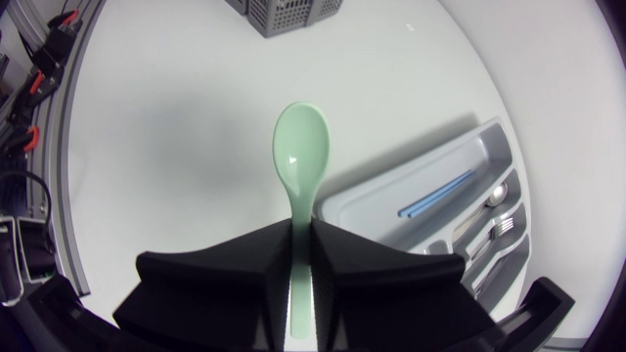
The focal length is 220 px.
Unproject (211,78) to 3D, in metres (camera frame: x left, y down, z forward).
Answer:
(0.110, -0.103, 0.237)

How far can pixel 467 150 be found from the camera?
30.0 centimetres

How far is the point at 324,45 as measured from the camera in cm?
28.3

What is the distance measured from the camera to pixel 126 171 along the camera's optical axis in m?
0.191

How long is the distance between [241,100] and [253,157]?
70 millimetres

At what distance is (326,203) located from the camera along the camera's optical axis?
0.648ft

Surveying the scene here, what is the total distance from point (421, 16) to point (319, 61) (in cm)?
34.4

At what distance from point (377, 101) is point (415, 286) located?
0.274 meters

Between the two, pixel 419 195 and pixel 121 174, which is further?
pixel 419 195

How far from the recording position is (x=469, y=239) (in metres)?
0.243

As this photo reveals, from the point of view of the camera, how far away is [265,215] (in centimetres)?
21.5

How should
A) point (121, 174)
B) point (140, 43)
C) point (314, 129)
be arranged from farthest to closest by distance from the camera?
point (140, 43) > point (121, 174) > point (314, 129)

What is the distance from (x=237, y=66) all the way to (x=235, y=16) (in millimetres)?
105

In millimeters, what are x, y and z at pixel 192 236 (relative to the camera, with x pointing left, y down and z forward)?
(111, 71, 194)

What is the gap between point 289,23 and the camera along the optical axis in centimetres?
25.9

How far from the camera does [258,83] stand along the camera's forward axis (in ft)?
0.812

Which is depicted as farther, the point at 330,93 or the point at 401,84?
the point at 401,84

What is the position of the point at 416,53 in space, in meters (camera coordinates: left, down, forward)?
(-0.203, -0.202, 0.329)

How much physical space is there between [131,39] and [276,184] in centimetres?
32.1

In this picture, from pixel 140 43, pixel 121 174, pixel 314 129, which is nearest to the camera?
pixel 314 129

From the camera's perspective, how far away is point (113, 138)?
19.4 centimetres

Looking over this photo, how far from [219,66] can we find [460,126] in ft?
1.257

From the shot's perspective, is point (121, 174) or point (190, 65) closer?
point (121, 174)
